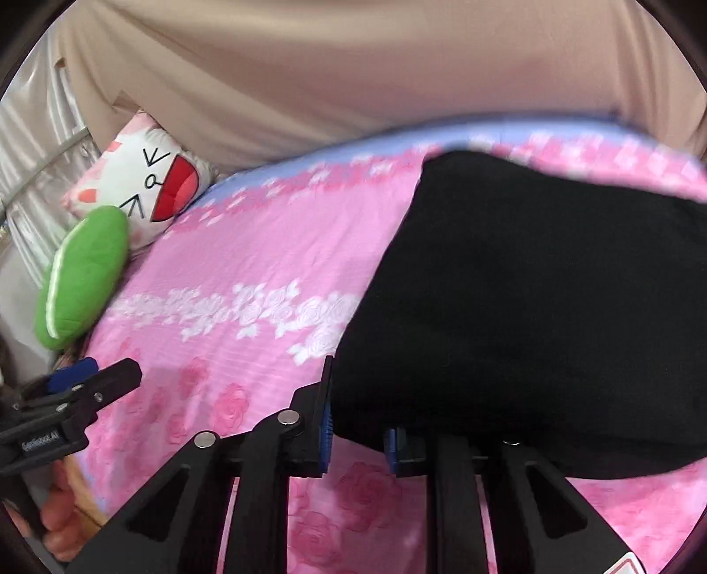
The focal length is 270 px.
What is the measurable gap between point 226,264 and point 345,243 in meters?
0.152

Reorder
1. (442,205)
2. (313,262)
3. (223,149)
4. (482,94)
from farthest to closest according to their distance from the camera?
1. (223,149)
2. (482,94)
3. (313,262)
4. (442,205)

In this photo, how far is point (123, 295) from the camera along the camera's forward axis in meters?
0.393

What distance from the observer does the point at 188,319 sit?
244mm

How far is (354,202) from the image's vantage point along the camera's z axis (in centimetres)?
29.1

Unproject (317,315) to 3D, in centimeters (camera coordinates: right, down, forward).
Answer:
(-2.7, 1.3, 18.9)

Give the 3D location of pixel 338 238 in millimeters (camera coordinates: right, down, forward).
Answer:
(-16, -54, 249)

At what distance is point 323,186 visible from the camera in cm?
36.2

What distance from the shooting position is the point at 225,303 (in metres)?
0.239

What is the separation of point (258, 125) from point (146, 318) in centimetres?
42.5

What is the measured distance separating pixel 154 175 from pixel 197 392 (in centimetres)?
63.4

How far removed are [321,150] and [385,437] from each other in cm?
55.5

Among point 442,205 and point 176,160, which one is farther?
point 176,160

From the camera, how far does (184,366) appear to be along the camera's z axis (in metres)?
0.196

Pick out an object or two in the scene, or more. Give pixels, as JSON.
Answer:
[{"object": "pants", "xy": [530, 318]}]

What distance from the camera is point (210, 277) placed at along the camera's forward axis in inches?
11.36

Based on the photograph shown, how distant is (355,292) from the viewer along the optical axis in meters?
0.192

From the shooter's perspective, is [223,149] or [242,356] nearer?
[242,356]
